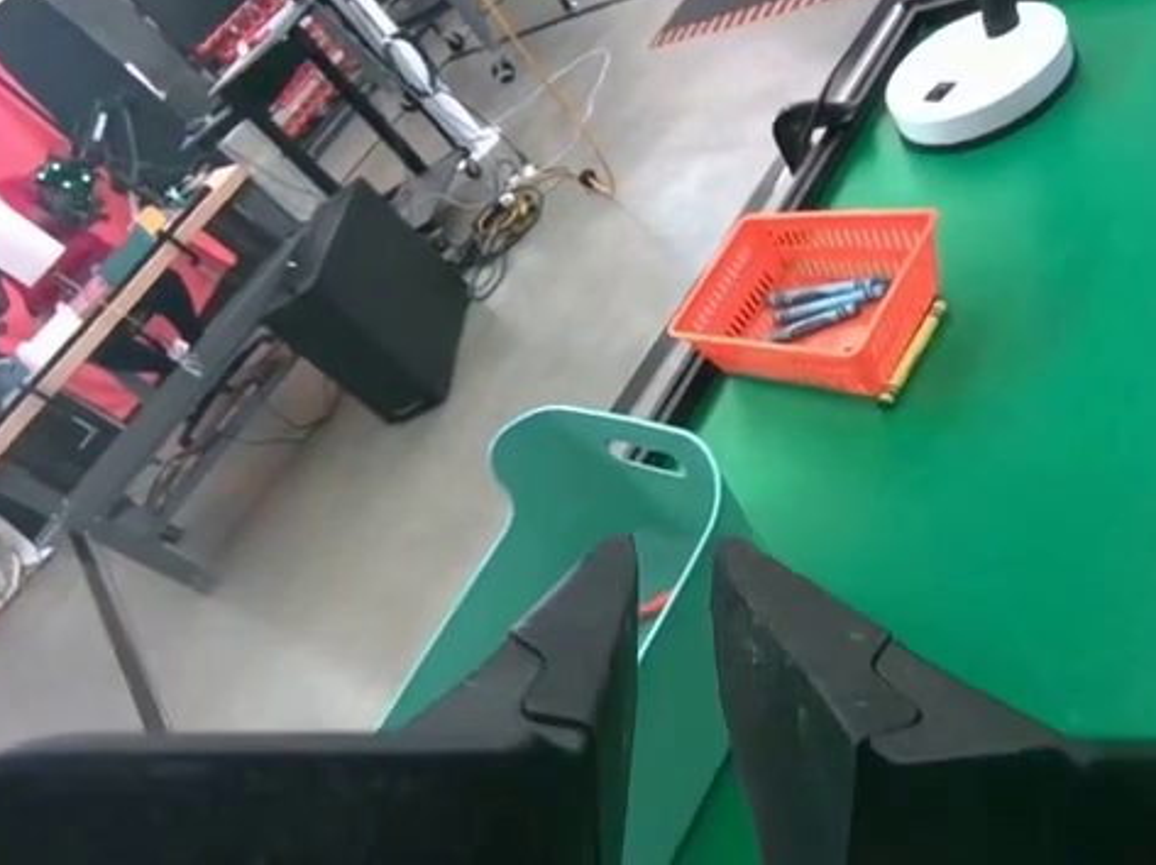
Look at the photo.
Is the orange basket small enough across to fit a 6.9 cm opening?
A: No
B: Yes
A

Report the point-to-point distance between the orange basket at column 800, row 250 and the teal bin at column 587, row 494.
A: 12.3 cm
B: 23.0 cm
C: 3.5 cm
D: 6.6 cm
B

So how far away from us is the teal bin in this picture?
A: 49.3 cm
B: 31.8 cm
A

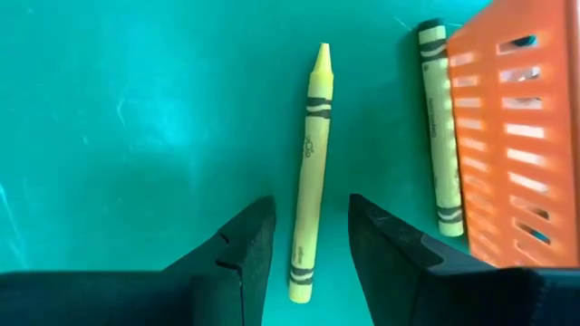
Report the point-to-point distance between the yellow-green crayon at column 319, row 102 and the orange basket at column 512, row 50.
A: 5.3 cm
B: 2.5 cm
A

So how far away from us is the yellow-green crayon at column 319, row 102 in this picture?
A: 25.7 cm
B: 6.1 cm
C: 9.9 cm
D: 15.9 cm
C

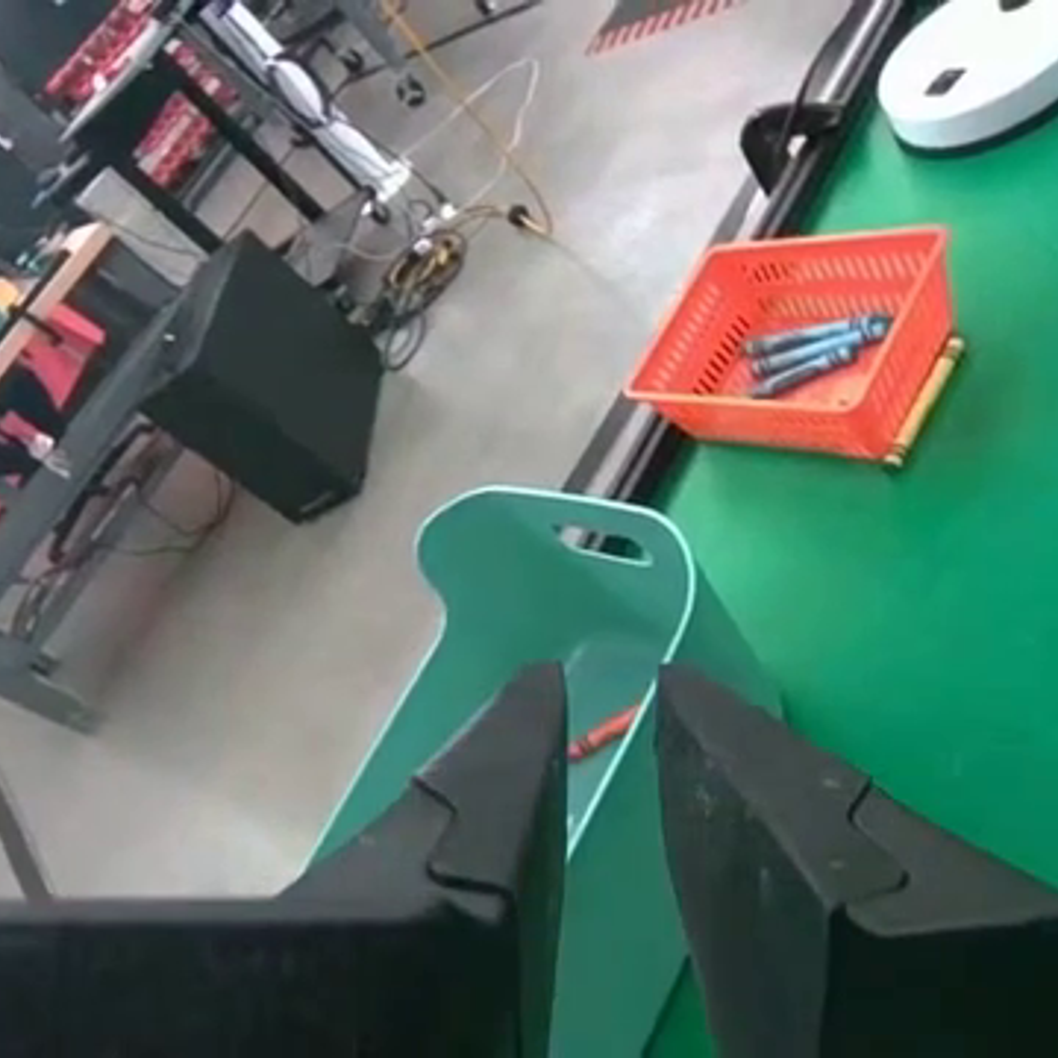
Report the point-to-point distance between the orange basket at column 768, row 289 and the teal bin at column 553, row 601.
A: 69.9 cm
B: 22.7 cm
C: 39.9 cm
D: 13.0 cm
B

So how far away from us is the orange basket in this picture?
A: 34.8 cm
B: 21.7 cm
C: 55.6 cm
C

